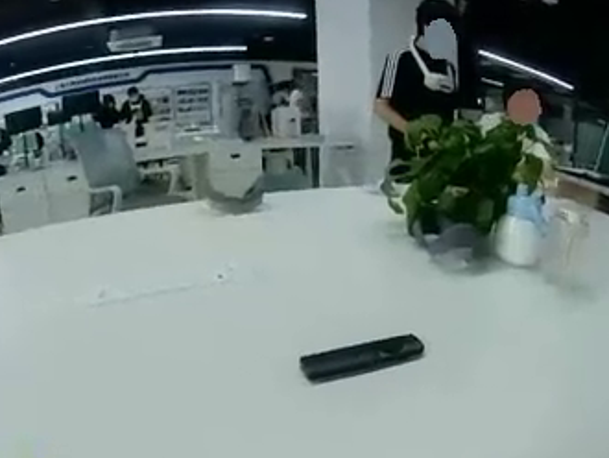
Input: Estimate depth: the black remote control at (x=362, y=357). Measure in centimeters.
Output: 41.5 cm
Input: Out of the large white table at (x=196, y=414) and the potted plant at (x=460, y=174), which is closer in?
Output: the large white table
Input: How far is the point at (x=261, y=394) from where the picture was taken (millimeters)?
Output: 366 mm
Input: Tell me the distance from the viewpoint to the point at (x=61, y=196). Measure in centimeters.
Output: 233.1 cm
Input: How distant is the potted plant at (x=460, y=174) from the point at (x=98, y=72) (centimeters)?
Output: 520.3 cm
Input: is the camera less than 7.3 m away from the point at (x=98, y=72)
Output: yes
